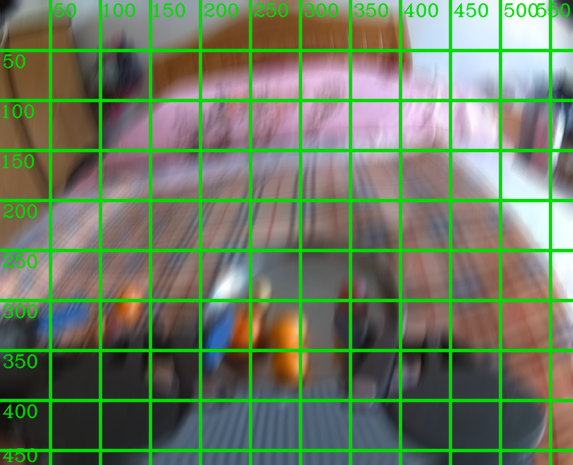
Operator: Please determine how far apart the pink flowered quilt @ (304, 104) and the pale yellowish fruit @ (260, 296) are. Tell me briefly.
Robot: Approximately 68.1 centimeters.
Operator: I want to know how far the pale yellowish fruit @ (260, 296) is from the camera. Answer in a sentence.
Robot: Its depth is about 28.9 centimeters.
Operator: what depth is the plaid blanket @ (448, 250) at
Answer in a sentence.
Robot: I'd estimate 28.8 centimeters.
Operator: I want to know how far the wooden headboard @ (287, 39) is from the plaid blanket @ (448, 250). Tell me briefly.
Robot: Around 188.8 centimeters.
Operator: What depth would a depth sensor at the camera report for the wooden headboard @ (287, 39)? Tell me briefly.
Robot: Looks like 144.4 centimeters.
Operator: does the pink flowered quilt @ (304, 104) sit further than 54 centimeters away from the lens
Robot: yes
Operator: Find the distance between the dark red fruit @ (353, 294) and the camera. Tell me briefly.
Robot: Maybe 27.2 centimeters.
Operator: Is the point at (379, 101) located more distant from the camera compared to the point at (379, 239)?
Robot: yes
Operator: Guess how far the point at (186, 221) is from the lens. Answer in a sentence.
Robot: The depth is 48.9 centimeters.
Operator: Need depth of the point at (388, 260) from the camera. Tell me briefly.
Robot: Maybe 30.8 centimeters.
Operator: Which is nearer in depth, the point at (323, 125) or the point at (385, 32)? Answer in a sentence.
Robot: That would be the point at (323, 125).
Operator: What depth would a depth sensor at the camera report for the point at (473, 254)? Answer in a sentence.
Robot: It's about 27.2 centimeters away.
